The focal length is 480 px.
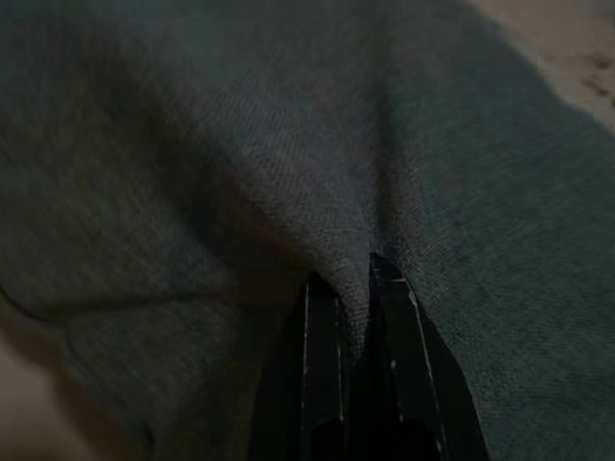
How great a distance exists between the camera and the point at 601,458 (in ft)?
0.32

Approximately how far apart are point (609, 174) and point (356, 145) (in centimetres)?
6.8

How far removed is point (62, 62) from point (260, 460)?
11.3cm

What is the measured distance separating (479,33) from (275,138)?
0.08 m

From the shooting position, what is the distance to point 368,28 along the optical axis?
5.28 inches

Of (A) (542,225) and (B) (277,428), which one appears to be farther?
(A) (542,225)

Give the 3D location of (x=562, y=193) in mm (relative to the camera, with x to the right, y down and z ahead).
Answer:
(64, -9, 119)

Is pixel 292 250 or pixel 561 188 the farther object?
pixel 561 188

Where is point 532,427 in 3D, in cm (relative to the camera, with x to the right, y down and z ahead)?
(4.5, 4.0, 9.6)

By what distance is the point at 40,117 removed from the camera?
0.406 ft

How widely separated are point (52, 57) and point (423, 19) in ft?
0.34

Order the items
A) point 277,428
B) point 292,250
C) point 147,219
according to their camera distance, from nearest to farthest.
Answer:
point 277,428 → point 292,250 → point 147,219

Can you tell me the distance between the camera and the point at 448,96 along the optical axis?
12.4 centimetres

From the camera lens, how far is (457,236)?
0.353ft

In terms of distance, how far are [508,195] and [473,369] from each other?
0.142 ft

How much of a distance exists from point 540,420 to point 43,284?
0.385ft

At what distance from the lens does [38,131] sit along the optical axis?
0.404 feet

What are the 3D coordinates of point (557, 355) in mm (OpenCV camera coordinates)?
(54, 27, 103)

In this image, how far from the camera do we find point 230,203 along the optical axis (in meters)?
0.10

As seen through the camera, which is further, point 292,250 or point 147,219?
point 147,219

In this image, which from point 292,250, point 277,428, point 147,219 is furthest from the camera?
point 147,219

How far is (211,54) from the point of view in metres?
0.12

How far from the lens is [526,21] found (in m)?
0.83
